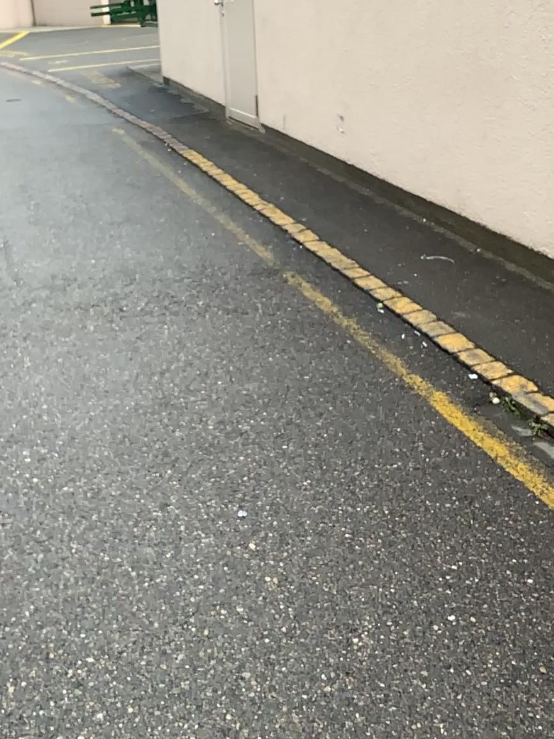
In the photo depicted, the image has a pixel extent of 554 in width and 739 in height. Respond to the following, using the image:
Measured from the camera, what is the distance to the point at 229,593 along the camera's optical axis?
2.73m

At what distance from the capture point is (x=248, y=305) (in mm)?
4777

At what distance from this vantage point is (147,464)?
338 cm

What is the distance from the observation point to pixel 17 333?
4482mm

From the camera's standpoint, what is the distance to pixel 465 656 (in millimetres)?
2508

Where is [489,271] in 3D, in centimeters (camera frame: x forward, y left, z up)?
(504, -103, 48)

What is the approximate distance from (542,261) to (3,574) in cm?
313

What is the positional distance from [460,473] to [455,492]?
128 mm

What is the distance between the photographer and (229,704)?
2337mm

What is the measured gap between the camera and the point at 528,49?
15.2 feet

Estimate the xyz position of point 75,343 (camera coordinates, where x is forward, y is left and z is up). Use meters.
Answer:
(4.37, 0.86, 0.11)

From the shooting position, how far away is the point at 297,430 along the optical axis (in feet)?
11.9

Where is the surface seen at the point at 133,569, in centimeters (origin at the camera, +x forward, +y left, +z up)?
(283, 39, -54)

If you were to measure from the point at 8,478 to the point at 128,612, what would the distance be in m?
0.84

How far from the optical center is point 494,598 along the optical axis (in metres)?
2.72
